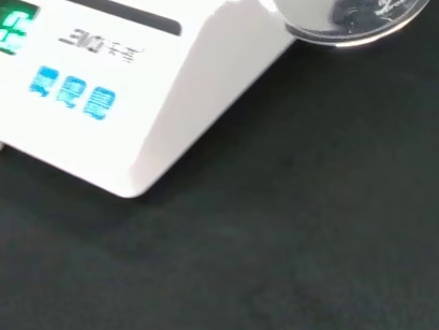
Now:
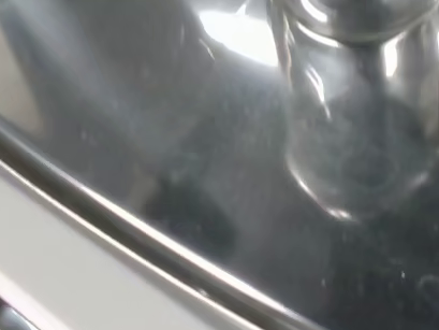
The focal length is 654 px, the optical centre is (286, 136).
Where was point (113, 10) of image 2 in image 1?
out of view
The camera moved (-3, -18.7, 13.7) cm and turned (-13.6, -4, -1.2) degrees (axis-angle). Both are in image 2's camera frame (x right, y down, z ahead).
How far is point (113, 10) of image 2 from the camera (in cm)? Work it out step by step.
In image 1: out of view, so can't triangulate
Estimated depth ≈ 17.8 cm
